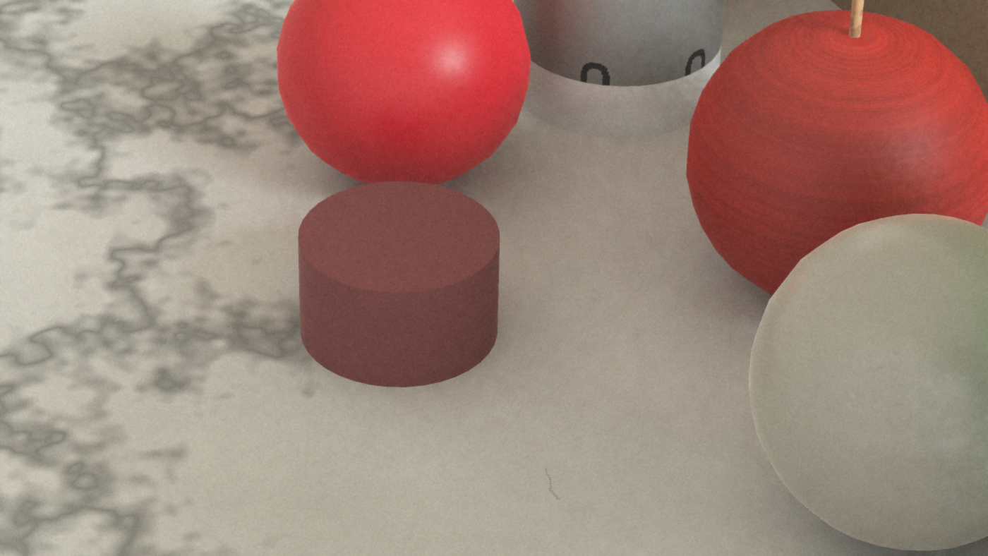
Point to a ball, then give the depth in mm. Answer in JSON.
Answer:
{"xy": [882, 382], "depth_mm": 522}

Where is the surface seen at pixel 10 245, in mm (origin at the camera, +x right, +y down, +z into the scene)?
(-112, -8, 647)

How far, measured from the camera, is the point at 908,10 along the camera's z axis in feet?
2.355

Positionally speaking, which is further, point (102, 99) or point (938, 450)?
point (102, 99)

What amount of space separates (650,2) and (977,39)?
8.5 cm

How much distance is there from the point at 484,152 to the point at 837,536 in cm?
14.1

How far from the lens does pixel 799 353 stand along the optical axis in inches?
20.99

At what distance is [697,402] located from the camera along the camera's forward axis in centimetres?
60.2

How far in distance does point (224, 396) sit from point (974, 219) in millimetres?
168

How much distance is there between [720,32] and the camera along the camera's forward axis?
696mm

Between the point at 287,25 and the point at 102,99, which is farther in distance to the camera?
the point at 102,99

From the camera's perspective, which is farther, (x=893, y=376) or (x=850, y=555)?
(x=850, y=555)

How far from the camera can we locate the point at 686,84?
69.0 cm

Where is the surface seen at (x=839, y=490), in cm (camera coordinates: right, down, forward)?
(6.6, 4.1, 53.4)

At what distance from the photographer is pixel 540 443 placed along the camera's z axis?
58.9 centimetres

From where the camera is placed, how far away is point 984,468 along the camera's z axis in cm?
52.5

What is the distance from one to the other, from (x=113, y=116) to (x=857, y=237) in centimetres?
22.8

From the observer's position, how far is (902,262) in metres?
0.531
